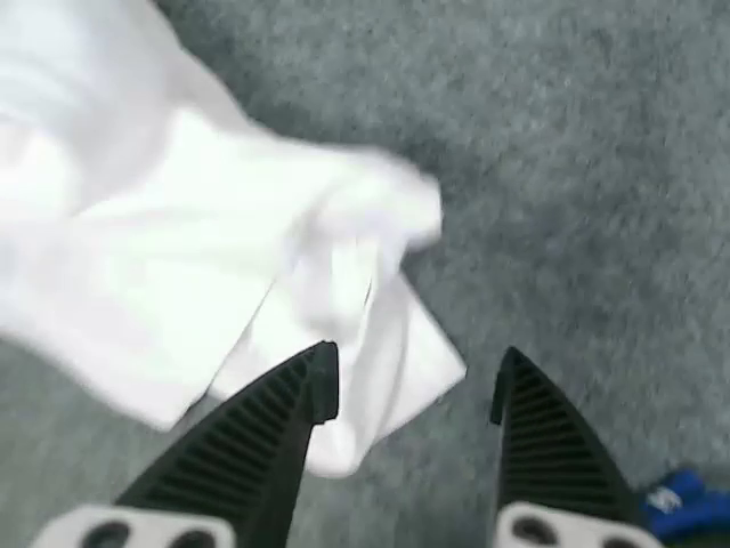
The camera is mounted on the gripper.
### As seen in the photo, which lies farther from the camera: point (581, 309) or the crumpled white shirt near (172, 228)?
point (581, 309)

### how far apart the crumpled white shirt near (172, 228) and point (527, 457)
approx. 17.1 centimetres

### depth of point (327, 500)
approx. 24.2 centimetres

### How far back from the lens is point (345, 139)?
approx. 21.8 centimetres

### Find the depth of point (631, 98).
approx. 23.3 centimetres

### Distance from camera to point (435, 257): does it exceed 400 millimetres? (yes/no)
no

